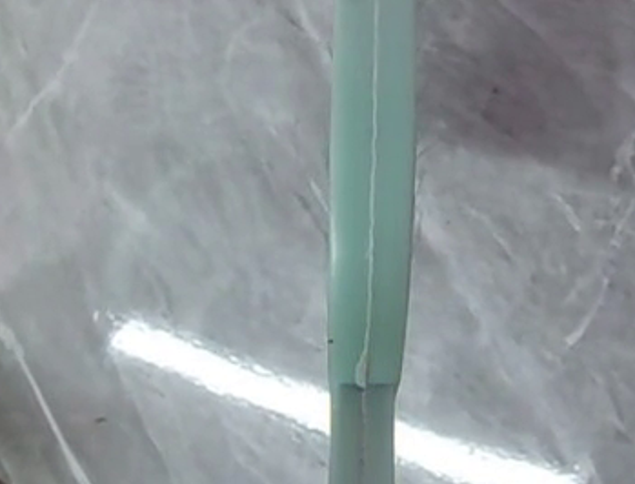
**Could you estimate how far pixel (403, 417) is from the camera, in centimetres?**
27.7 centimetres.

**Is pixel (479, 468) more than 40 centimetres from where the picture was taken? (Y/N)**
N.

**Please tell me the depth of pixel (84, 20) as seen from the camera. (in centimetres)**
30.1 centimetres.

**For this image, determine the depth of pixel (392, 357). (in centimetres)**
8.8 centimetres.

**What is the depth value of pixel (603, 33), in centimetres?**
23.4 centimetres.

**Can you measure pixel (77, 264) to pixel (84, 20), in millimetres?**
103 millimetres.

